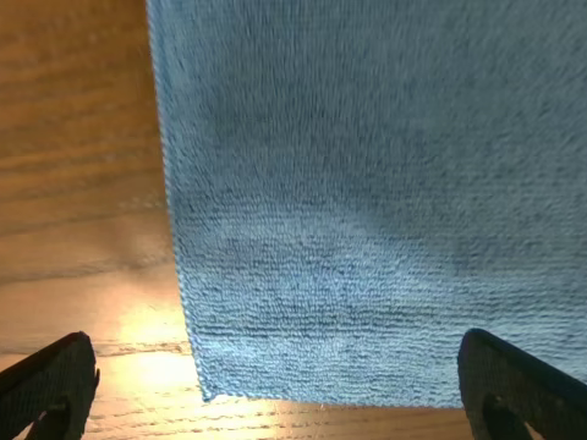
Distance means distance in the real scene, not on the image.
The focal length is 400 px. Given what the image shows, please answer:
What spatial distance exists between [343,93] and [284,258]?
0.168ft

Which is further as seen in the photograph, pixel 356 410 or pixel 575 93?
pixel 356 410

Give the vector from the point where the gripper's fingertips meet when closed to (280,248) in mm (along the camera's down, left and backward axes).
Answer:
(-26, -2, -27)

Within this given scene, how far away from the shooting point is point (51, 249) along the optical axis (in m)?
0.12

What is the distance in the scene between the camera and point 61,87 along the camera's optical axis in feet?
0.37

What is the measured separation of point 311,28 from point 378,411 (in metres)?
0.12

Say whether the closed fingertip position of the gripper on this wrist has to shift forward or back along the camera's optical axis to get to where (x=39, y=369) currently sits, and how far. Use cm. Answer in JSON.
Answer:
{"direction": "back", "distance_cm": 2.0}

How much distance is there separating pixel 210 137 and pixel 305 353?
0.243 ft

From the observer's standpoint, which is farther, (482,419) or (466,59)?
(466,59)

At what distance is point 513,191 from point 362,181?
0.04 meters

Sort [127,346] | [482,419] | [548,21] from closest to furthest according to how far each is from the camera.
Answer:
1. [482,419]
2. [548,21]
3. [127,346]

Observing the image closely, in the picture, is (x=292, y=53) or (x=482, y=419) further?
(x=292, y=53)

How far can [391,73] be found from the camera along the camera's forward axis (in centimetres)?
11.0

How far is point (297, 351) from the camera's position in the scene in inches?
5.05

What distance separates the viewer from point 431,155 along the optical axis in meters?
0.11

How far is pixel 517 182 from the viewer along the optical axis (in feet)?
0.38

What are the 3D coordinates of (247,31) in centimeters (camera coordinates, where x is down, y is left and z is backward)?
(-5.2, 1.3, -10.7)

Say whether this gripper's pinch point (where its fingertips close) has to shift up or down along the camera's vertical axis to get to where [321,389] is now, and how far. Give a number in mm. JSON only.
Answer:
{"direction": "down", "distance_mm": 21}

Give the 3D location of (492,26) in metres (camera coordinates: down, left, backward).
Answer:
(-0.051, -0.052, -0.107)

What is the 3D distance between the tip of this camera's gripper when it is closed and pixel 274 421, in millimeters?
53

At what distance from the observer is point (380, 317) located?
0.413 feet

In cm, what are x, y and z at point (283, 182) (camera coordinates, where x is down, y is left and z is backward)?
(-1.1, 0.3, -11.7)

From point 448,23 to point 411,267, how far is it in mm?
68

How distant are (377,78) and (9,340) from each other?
14.7 cm

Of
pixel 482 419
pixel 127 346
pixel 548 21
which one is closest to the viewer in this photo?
pixel 482 419

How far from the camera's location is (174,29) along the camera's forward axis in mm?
107

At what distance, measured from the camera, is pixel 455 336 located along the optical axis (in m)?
0.13
